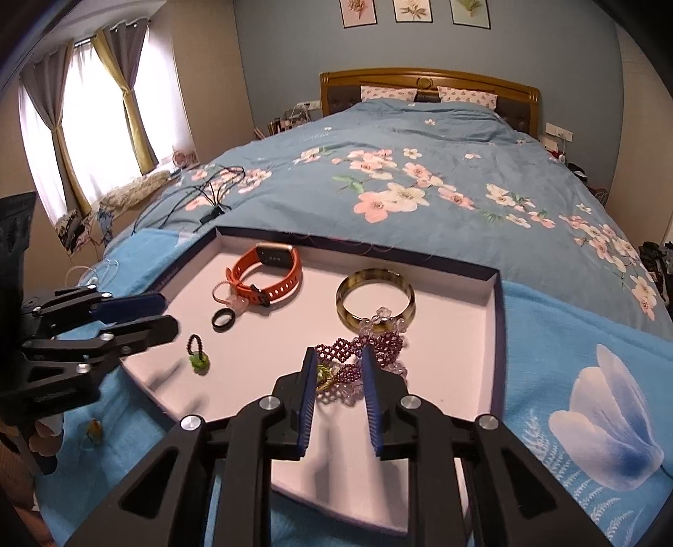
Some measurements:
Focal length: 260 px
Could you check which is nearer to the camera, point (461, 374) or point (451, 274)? point (461, 374)
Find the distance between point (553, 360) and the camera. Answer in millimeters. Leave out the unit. 140
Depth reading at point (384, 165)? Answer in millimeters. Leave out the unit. 577
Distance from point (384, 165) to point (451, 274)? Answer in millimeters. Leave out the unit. 484
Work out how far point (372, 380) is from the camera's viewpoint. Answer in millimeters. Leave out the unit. 96
